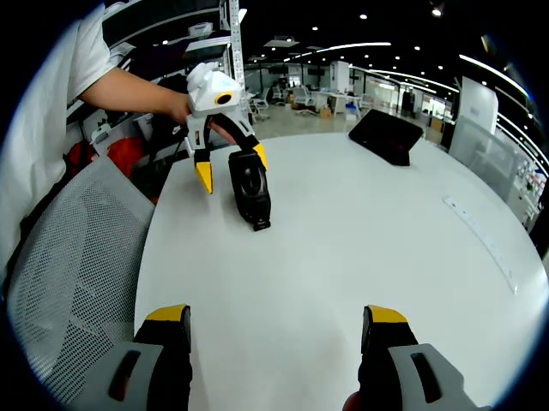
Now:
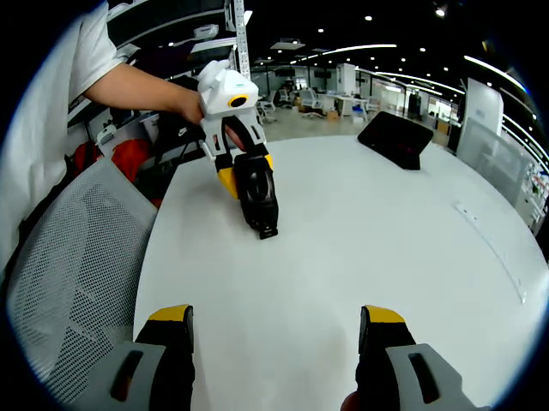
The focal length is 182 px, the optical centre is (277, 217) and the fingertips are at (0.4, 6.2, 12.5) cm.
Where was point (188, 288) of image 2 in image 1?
[185, 285]
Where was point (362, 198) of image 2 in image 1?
[353, 193]
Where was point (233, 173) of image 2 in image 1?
[229, 169]
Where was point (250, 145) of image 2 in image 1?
[242, 142]
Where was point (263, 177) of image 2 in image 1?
[257, 173]
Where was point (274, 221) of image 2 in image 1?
[267, 214]
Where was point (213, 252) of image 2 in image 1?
[209, 245]
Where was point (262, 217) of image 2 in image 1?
[255, 210]
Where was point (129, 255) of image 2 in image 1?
[128, 251]
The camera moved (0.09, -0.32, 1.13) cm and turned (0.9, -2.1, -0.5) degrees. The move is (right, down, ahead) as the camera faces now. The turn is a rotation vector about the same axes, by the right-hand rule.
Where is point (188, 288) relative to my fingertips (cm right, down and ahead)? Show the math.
Match in image 1: (185, 285)
Lens distortion: too large to triangulate
Estimated depth ≈ 17.6 cm
Right of the camera ≈ -10.0 cm
Down from the camera ≈ 8.0 cm
Offset = (right, down, depth) − fingertips = (-10.0, 8.0, 17.6) − (0.4, 6.2, 12.5) = (-10.4, 1.8, 5.1) cm
Between the fingers? no
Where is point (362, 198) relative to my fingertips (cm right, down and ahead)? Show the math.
Match in image 1: (353, 193)
Lens distortion: small
With the camera's turn undone = (353, 193) rotated by (-0.9, 2.1, 0.5) degrees = (361, 196)
Shift in y = 196 − 198 = -2 px, too small to triangulate
Estimated depth ≈ 27.7 cm
Right of the camera ≈ 14.2 cm
Down from the camera ≈ -3.3 cm
Offset = (right, down, depth) − fingertips = (14.2, -3.3, 27.7) − (0.4, 6.2, 12.5) = (13.8, -9.5, 15.2) cm
Between the fingers? no
